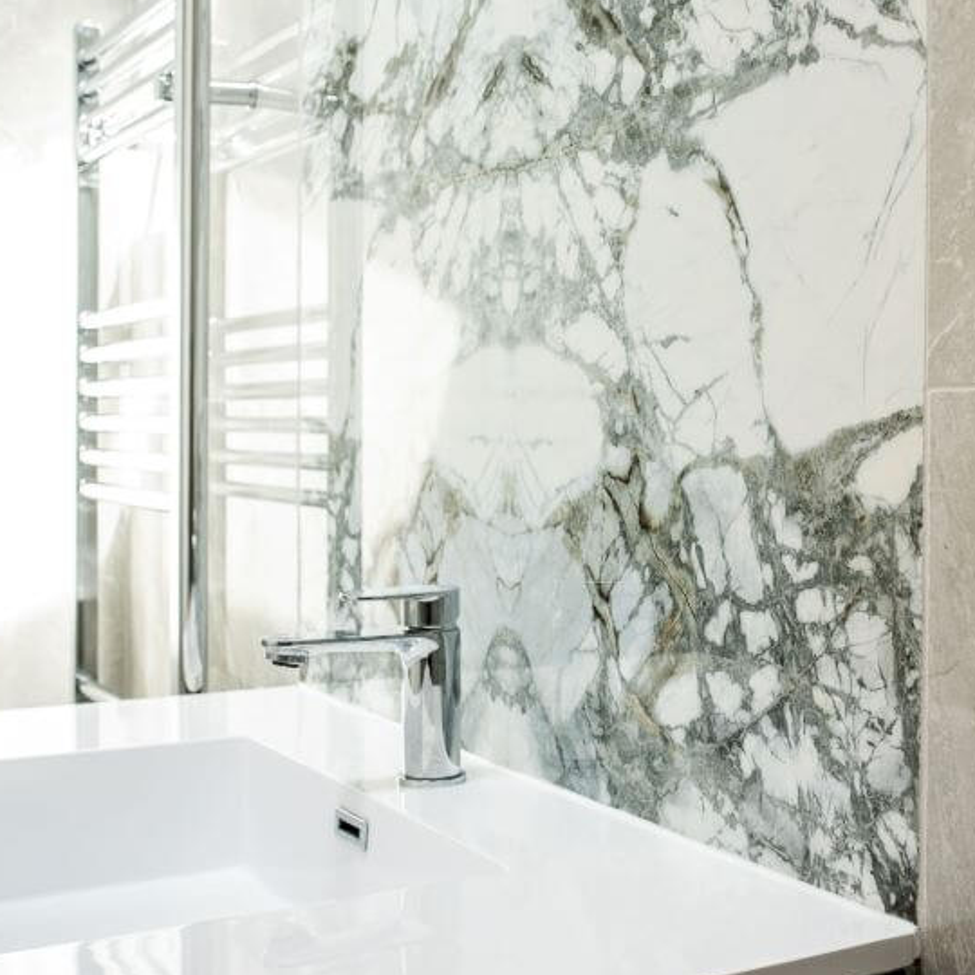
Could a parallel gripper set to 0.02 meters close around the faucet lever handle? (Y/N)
N

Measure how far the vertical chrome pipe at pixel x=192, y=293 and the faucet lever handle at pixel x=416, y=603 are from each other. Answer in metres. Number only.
0.7

